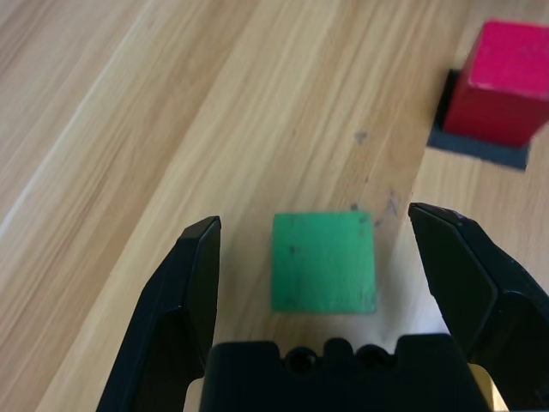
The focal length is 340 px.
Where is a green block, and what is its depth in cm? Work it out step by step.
Pixel: (322, 251)
Edges: (272, 262), (373, 262)
Size in pixels = 373 - 272 = 101 px
Real size ~ 4.0 cm
Distance from the camera = focal length * real size / size in pixels = 340 * 4.0 / 101 = 13.5 cm
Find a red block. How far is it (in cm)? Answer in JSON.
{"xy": [500, 98], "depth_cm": 15.1}
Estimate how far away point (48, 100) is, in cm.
24.4
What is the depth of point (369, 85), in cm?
20.3
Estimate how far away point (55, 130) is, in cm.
23.3
